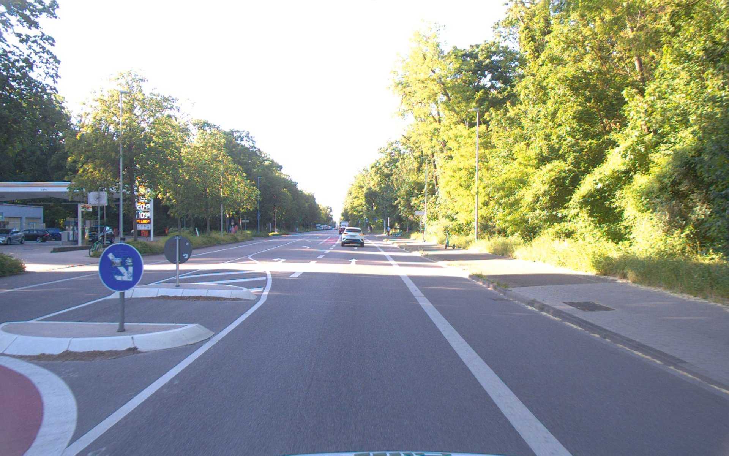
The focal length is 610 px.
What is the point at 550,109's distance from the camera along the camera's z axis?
99.4 ft

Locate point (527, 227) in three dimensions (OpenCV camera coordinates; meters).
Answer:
(7.75, 0.14, 30.19)

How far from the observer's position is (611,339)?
8749mm

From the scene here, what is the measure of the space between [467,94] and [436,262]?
89.6 feet

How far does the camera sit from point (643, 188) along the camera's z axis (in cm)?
1842

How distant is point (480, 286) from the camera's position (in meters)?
16.6

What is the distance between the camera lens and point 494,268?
2162 cm

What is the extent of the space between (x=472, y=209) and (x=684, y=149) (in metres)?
26.0

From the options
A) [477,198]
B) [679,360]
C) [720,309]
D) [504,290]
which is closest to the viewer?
[679,360]

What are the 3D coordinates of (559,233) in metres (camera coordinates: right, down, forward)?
(8.29, 0.38, 26.81)

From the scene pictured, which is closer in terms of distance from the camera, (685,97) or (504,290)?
(504,290)

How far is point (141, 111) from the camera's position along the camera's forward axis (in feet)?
128

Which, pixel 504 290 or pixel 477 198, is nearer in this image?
pixel 504 290

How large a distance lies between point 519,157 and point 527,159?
0.42m

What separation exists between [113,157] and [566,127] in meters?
23.3

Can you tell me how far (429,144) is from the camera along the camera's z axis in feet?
228

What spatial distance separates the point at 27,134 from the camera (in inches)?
637

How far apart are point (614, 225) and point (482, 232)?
758 inches

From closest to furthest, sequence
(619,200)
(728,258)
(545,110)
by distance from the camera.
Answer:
(728,258) → (619,200) → (545,110)

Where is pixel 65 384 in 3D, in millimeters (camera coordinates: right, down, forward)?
(-2924, 1466, 5877)

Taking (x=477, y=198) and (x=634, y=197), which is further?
(x=477, y=198)

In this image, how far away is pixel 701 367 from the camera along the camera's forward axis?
264 inches

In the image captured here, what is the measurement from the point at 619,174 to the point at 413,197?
55727 millimetres
